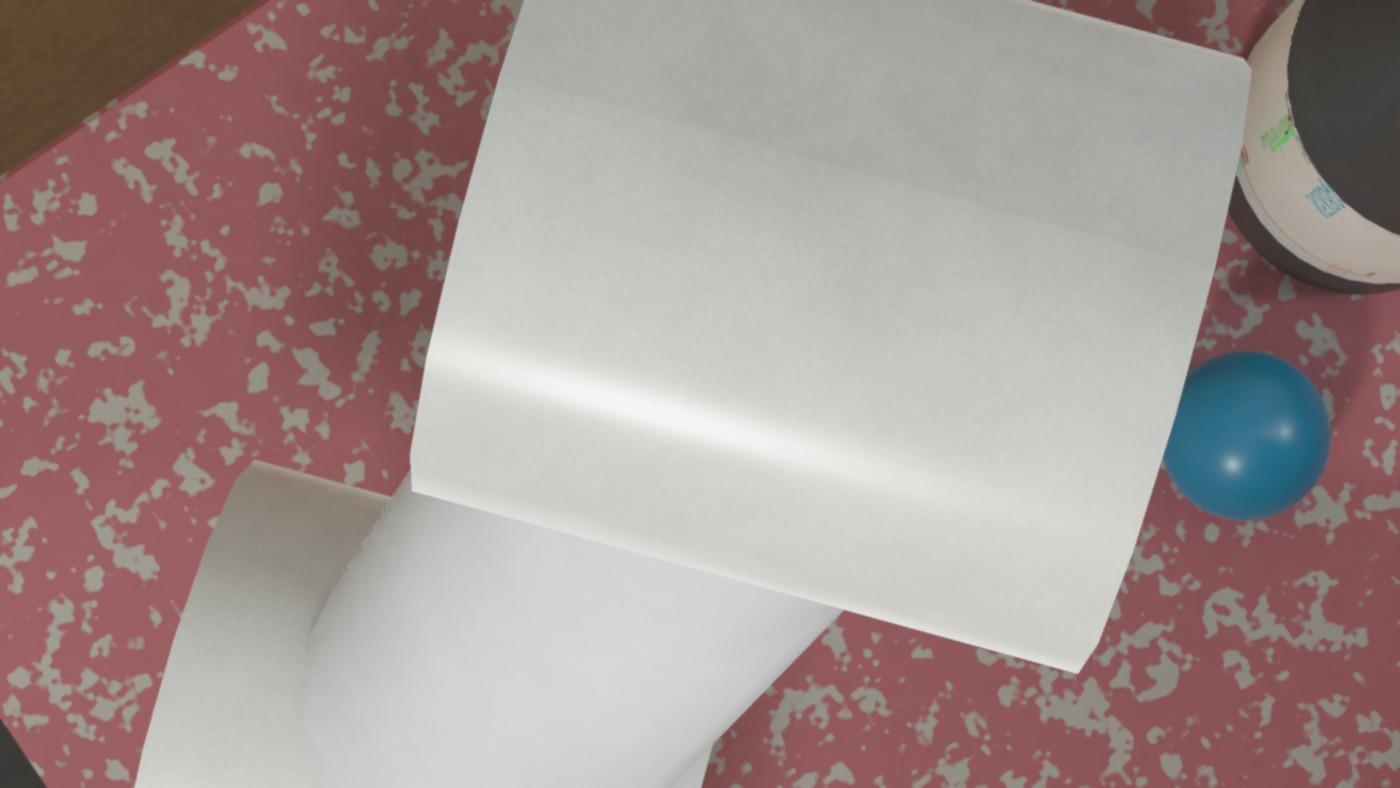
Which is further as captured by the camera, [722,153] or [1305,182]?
[1305,182]

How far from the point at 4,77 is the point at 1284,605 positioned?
672mm

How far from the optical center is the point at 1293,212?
1.01m

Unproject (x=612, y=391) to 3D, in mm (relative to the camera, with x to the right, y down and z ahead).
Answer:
(-14, 0, 658)

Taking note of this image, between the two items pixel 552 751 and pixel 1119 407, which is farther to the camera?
pixel 552 751

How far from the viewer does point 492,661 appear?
785 mm

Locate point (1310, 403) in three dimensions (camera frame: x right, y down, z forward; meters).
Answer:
(0.151, 0.002, 1.057)

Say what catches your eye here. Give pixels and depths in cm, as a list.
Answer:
- ball (1247, 436): 104.9 cm

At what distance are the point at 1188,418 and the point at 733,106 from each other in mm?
422

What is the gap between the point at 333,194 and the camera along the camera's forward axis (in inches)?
43.18

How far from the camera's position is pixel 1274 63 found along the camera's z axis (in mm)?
972

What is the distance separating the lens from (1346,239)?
986 millimetres

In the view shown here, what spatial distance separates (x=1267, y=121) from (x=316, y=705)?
271mm

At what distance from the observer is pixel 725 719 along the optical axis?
0.81 metres

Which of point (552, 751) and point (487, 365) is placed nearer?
point (487, 365)

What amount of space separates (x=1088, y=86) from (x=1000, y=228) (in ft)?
0.10

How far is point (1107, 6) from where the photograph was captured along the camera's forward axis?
43.19 inches

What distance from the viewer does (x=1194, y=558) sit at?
1.09 meters
